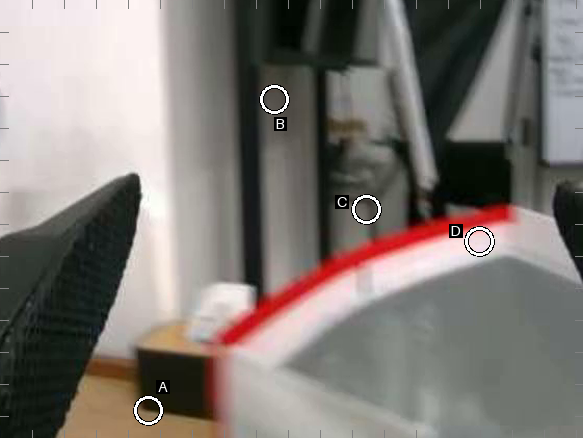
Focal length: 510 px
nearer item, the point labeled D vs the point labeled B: the point labeled D
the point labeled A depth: 788 mm
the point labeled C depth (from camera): 1832 mm
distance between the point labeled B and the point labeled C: 788 mm
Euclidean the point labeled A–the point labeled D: 606 mm
